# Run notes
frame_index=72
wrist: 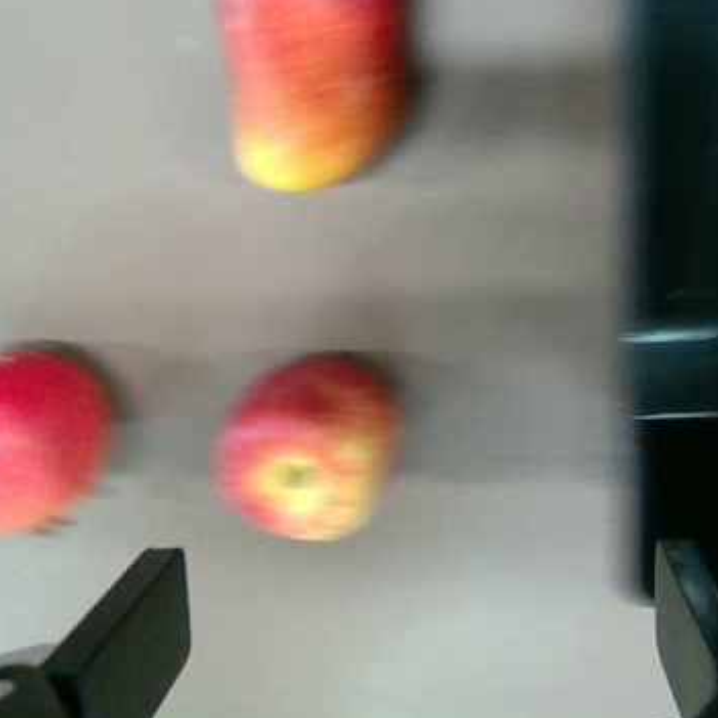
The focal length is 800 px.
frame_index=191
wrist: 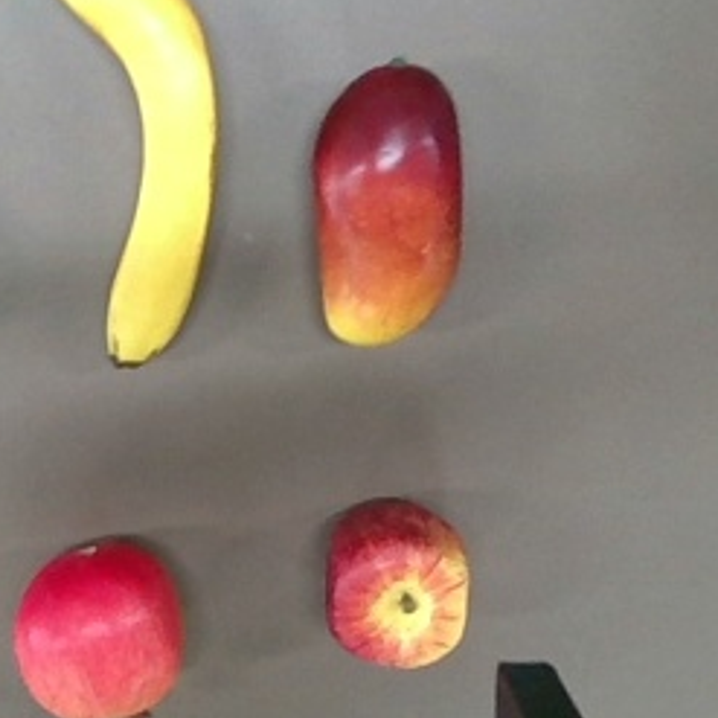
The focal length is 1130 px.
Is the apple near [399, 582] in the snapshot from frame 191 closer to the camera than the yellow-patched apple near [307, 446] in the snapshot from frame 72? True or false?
False
